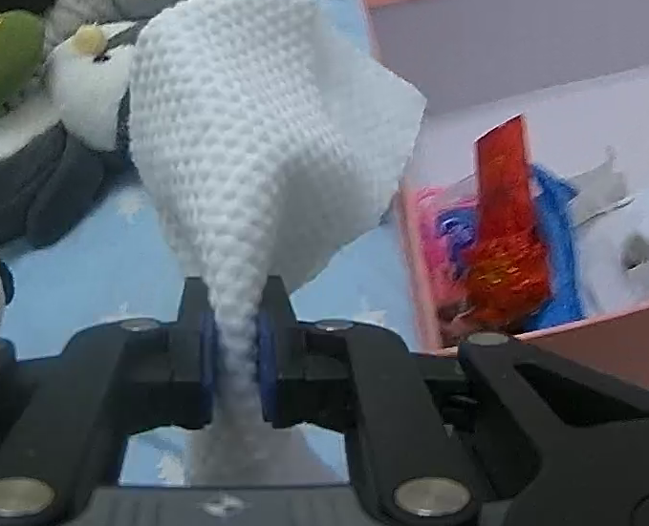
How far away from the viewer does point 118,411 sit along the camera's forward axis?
3.30 inches

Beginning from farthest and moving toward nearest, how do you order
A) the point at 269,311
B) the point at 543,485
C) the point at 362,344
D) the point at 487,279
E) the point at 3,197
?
the point at 3,197, the point at 487,279, the point at 269,311, the point at 362,344, the point at 543,485

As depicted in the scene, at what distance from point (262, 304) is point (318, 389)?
0.030 meters

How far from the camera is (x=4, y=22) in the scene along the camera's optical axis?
20.42 inches

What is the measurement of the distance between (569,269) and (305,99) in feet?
0.780

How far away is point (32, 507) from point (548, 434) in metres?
0.050

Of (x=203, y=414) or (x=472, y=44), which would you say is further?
(x=472, y=44)

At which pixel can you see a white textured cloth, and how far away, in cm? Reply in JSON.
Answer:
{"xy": [253, 126], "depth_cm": 14.0}

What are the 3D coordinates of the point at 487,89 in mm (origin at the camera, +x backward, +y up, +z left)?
(-557, 137, -135)

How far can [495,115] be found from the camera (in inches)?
21.87

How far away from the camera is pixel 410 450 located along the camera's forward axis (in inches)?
2.79

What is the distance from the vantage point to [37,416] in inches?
2.85

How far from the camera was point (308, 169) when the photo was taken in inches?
5.79

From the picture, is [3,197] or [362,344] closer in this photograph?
[362,344]

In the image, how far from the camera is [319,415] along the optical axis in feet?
0.334

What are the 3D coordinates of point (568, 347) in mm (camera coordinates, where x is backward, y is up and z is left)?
(-261, -35, -93)

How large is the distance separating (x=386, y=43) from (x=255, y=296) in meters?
0.432

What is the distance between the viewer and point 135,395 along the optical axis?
0.095m
